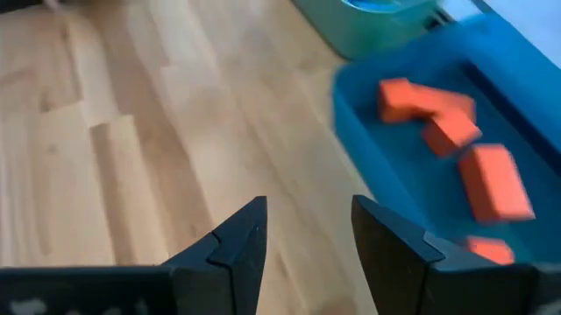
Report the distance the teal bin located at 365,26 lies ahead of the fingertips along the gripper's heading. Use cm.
20.1 cm more.
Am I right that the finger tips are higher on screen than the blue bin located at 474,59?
No.
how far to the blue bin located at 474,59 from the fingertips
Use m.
Close to 0.302 m.
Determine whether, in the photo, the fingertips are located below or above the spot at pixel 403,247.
The fingertips appear above the spot at pixel 403,247 in the photo.
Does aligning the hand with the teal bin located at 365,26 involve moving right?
Yes
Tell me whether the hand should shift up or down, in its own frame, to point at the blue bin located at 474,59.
Go up.
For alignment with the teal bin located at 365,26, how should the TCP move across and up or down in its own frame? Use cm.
Shift 6.4 cm right and 7.9 cm up.
